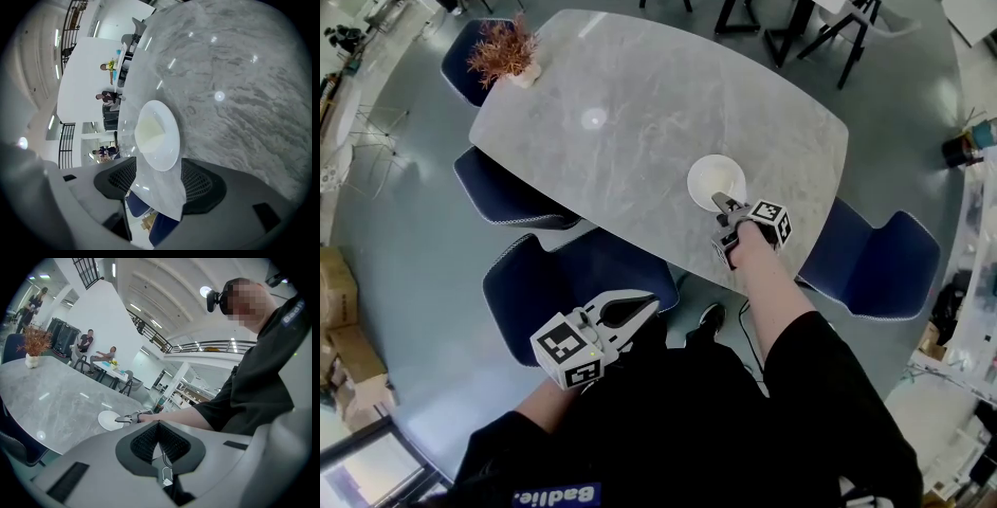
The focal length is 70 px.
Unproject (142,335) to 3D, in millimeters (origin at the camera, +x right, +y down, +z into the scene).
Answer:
(-1002, -3206, 4340)

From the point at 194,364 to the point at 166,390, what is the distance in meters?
1.588

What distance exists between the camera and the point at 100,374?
1253 millimetres

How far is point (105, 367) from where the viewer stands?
3.985ft

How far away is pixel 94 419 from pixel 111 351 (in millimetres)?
3014

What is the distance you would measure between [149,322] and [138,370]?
523.1 centimetres

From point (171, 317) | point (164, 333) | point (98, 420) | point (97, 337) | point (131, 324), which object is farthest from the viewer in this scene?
point (164, 333)

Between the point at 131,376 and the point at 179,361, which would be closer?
the point at 131,376

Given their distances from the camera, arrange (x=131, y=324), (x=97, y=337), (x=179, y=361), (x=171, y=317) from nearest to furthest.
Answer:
(x=97, y=337)
(x=131, y=324)
(x=179, y=361)
(x=171, y=317)

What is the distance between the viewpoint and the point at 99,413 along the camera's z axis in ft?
1.159

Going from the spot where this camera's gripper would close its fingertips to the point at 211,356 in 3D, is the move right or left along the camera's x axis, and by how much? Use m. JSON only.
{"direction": "right", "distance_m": 1.771}

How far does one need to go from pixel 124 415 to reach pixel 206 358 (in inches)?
112.23

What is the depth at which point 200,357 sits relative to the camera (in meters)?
2.434

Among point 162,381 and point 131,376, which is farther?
point 162,381

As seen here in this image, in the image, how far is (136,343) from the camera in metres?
2.901

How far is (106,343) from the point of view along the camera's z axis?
7.741 feet

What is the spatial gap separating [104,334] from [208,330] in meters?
5.862

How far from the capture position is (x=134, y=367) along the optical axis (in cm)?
562.5

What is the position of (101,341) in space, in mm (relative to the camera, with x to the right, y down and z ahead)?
(-2196, -1637, 2241)

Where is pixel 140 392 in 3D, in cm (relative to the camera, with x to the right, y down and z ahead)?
(-92.1, 52.3, 390.2)

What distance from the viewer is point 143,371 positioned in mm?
5957

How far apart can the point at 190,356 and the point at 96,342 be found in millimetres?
3871

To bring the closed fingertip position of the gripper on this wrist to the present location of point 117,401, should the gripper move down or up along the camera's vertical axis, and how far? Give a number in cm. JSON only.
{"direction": "down", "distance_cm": 10.4}

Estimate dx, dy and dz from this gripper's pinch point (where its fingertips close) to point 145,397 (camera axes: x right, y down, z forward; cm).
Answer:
(-62.4, 68.6, 355.5)

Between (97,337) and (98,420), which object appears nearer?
(98,420)

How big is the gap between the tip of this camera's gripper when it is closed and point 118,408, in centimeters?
52.4

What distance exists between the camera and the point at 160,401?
2792 mm
